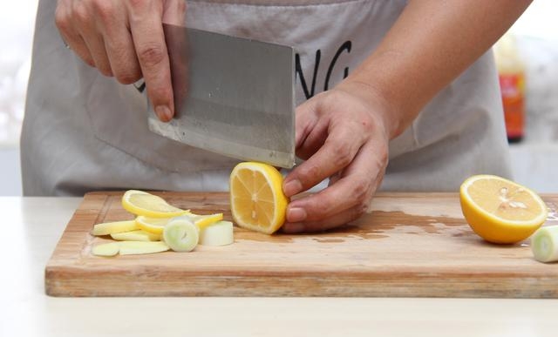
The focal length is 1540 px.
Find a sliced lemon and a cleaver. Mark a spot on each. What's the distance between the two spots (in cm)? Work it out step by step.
Sliced lemon: at (500, 209), depth ≈ 110.0 cm
Cleaver: at (231, 97), depth ≈ 114.3 cm
Difference across the image ≈ 21.0 cm
Depth difference = 114.3 − 110.0 = 4.3 cm
Total distance = √(difference across the image² + depth difference²) = √(21.0² + 4.3²) = 21.4 cm
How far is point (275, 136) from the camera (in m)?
1.118
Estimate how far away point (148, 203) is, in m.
1.156
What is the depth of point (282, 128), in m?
1.107
